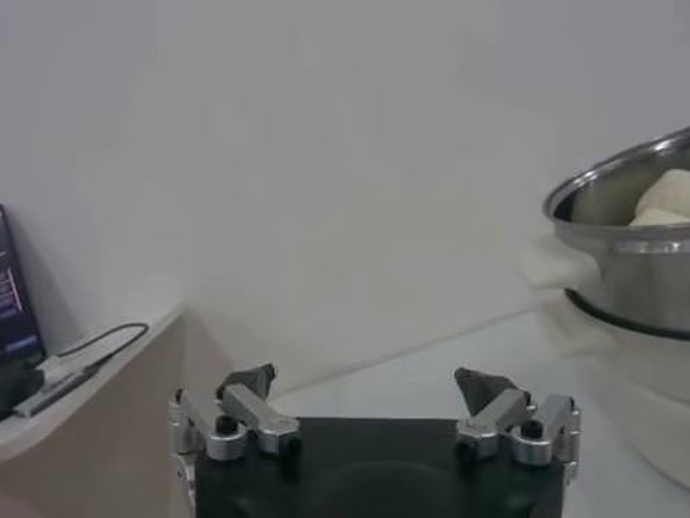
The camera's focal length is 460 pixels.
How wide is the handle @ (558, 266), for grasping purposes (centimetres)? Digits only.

5.6

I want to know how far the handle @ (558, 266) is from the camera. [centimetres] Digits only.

33.2

